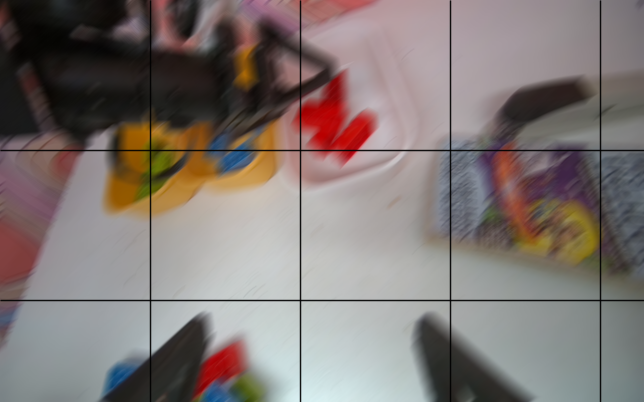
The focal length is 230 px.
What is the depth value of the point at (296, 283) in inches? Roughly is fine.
12 inches

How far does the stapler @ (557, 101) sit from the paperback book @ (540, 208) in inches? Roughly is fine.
4 inches

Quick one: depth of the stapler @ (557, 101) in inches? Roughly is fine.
9 inches

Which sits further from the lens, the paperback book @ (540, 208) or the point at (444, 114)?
The point at (444, 114)

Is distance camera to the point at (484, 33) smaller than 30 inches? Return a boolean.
True

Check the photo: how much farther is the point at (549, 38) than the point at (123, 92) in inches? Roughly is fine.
6 inches

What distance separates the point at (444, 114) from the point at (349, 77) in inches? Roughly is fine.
6 inches

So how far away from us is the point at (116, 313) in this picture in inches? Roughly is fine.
15 inches

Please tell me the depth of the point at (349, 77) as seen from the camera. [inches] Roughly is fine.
15 inches

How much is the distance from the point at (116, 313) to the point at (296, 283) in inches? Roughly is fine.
13 inches

